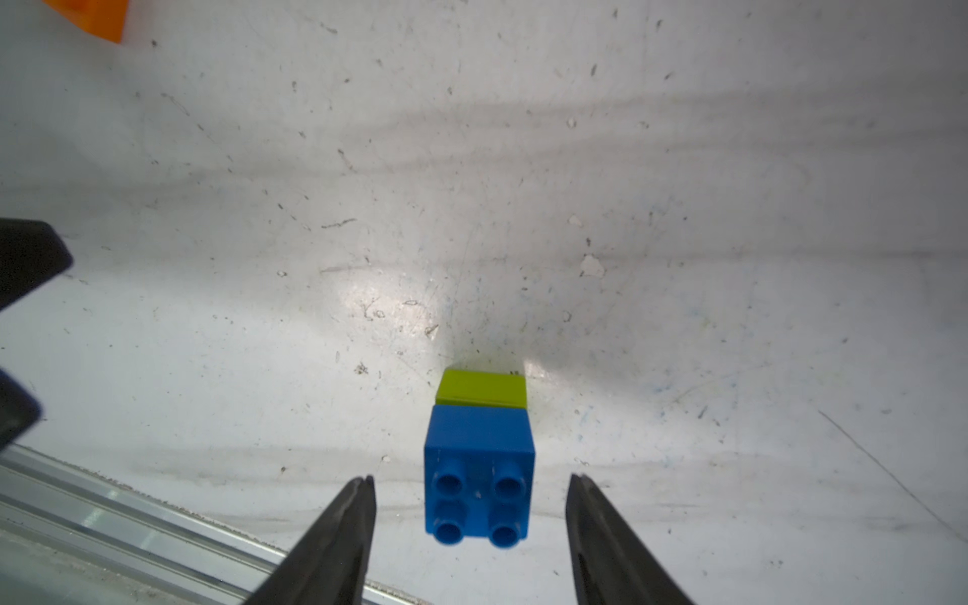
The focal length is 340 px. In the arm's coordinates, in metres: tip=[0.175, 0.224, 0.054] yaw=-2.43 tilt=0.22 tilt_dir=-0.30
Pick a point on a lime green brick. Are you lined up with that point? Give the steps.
Lime green brick: at (482, 387)
Spot straight below the gripper: (475, 490)
Error right in the picture ~ -0.001 m
Error up in the picture ~ 0.014 m
Picture right, in the arm's axes = (cos(yaw), sin(yaw)) = (cos(-2.43), sin(-2.43)) = (-0.757, -0.653)
Picture up, in the arm's axes = (-sin(yaw), cos(yaw)) = (0.653, -0.757)
Move = error right * picture right + error up * picture up = -0.001 * (-0.757, -0.653) + 0.014 * (0.653, -0.757) = (0.010, -0.010) m
New position = tip + move = (0.175, 0.224) + (0.010, -0.010) = (0.185, 0.214) m
Distance to move = sqrt(0.010**2 + (-0.010)**2) = 0.014 m
Lined up (within 0.02 m)? 0.014 < 0.02, so yes
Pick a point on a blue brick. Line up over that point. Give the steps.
Blue brick: at (480, 472)
Spot straight below the gripper: (475, 490)
Error right in the picture ~ 0.002 m
Error up in the picture ~ 0.005 m
Picture right, in the arm's axes = (cos(yaw), sin(yaw)) = (cos(-2.43), sin(-2.43)) = (-0.757, -0.653)
Picture up, in the arm's axes = (-sin(yaw), cos(yaw)) = (0.653, -0.757)
Move = error right * picture right + error up * picture up = 0.002 * (-0.757, -0.653) + 0.005 * (0.653, -0.757) = (0.002, -0.005) m
New position = tip + move = (0.175, 0.224) + (0.002, -0.005) = (0.177, 0.219) m
Distance to move = sqrt(0.002**2 + (-0.005)**2) = 0.005 m
Already lined up (within 0.02 m)? 0.005 < 0.02, so yes
